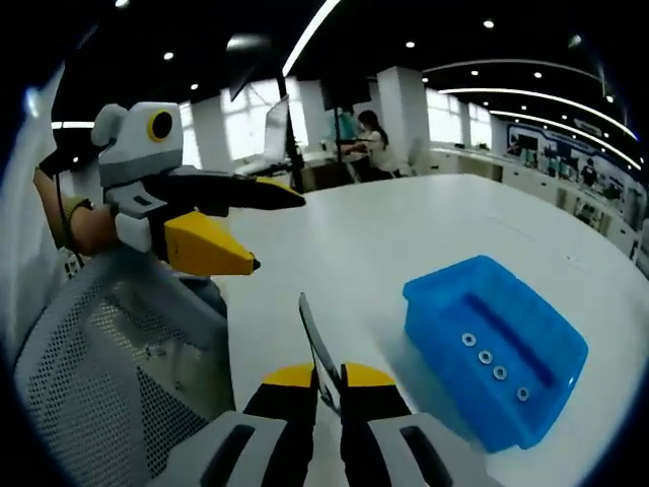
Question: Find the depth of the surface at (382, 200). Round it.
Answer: 0.54 metres.

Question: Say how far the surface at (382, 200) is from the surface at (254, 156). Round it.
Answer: 3.93 metres.

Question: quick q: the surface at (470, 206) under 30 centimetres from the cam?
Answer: No.

